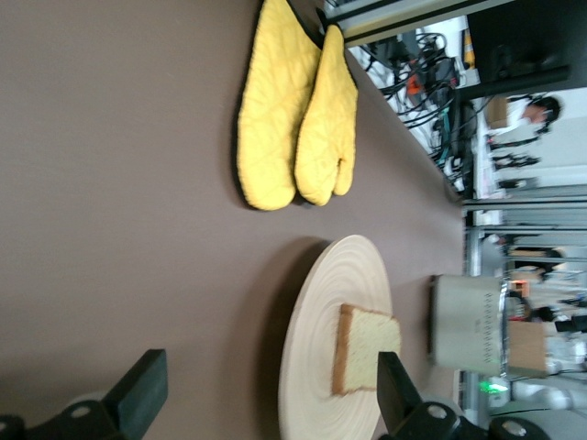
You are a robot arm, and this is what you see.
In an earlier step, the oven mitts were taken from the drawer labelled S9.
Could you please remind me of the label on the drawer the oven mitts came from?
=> S9
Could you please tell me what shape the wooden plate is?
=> Round
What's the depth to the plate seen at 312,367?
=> 0.406 metres
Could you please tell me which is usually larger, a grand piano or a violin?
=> A grand piano
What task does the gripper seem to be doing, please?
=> Handling a slice of bread
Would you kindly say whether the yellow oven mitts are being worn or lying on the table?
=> The yellow oven mitts are lying on the table.
